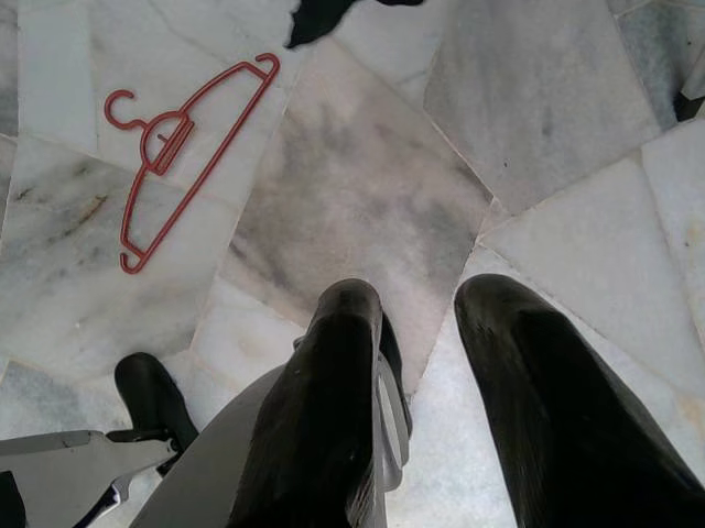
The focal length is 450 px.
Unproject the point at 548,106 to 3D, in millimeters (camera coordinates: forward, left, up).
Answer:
(609, -267, 214)

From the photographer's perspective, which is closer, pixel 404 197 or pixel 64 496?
pixel 64 496

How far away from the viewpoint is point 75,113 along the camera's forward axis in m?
0.647

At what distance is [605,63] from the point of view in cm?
60.6

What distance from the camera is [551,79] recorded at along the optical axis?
609 millimetres

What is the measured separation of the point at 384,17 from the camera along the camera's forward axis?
0.621 meters

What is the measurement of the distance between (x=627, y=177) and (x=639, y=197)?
3.1 centimetres

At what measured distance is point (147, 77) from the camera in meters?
0.640

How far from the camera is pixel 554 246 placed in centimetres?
60.6

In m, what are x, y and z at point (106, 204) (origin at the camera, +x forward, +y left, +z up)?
(0.642, 0.360, 0.084)

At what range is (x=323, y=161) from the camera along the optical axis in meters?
0.624

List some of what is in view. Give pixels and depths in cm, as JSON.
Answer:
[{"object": "marble floor", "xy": [364, 186], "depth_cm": 62.1}]

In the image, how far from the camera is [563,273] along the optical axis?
605 millimetres

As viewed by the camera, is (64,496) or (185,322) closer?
(64,496)

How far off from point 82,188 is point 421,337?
1.752 ft

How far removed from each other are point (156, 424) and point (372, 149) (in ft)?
1.579

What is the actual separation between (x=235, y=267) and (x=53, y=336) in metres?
0.288
